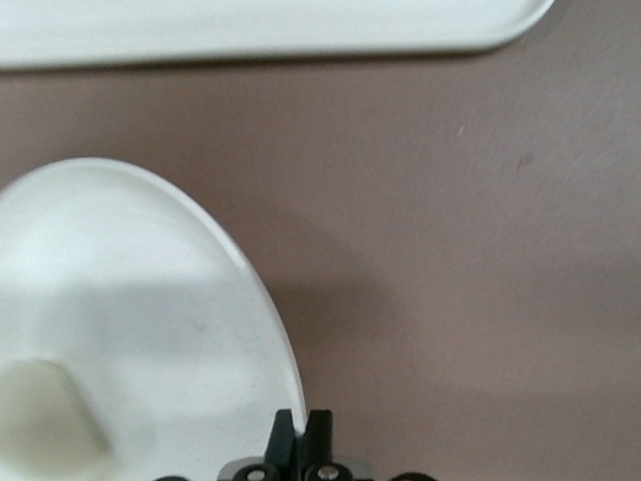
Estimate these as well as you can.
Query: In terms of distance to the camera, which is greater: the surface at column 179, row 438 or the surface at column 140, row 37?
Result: the surface at column 140, row 37
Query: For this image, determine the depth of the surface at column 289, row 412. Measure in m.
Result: 0.152 m
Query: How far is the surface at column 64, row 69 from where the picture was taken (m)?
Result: 0.227 m
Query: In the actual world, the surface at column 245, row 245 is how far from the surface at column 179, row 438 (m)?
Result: 0.086 m
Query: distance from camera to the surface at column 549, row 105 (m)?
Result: 0.196 m
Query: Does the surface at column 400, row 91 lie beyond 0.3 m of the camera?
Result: no
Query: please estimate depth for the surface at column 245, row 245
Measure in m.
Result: 0.218 m
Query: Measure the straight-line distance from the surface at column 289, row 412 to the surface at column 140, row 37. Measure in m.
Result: 0.171 m
